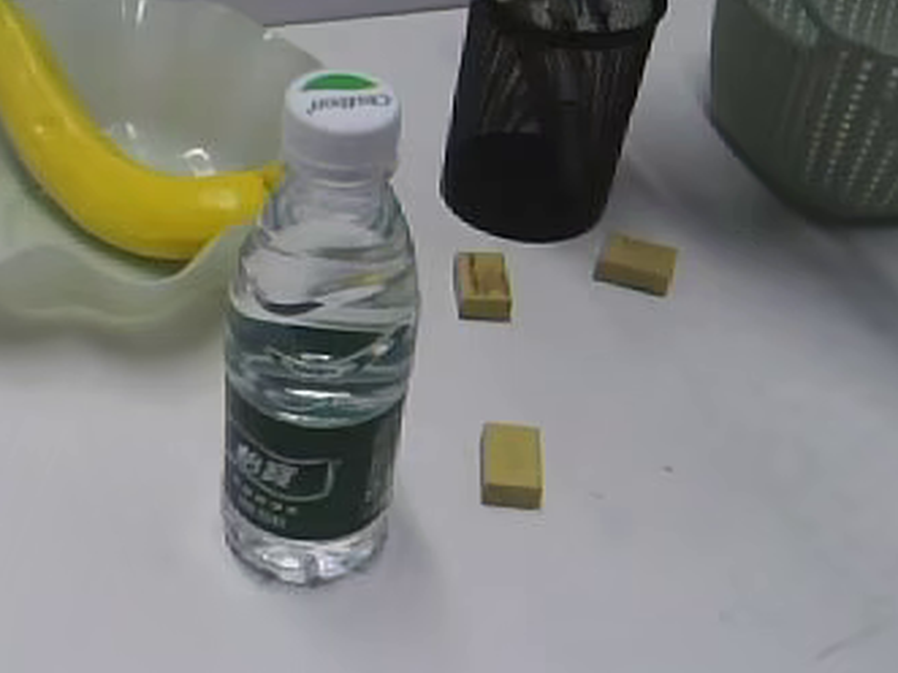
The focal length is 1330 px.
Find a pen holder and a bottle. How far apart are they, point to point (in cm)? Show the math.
Pen holder: pixel (546, 90), depth ≈ 54.9 cm
Bottle: pixel (324, 291), depth ≈ 37.0 cm
Difference across the image ≈ 14.6 cm
Depth difference = 54.9 − 37.0 = 17.9 cm
Straight-line distance = √(difference across the image² + depth difference²) = √(14.6² + 17.9²) = 23.1 cm
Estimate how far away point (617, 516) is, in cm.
48.5
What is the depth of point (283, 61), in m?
0.605
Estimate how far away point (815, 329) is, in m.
0.567
